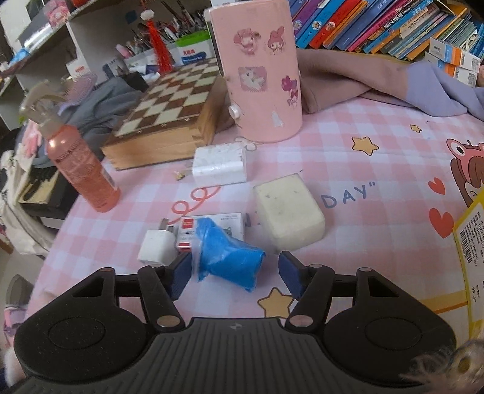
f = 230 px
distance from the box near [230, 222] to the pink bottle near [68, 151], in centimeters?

Around 17.9 centimeters.

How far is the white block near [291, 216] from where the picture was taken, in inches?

Around 6.3 inches.

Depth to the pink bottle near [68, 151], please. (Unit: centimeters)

Around 17.9 centimeters.

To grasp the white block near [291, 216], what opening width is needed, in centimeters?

Around 4.5 centimeters.

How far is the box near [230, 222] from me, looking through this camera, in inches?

Around 7.2 inches.

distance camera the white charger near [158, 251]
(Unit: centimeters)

Around 16.9 centimeters.

